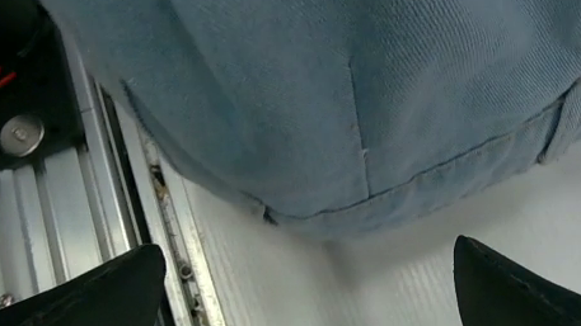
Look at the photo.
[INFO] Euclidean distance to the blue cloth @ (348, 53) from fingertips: 6 centimeters
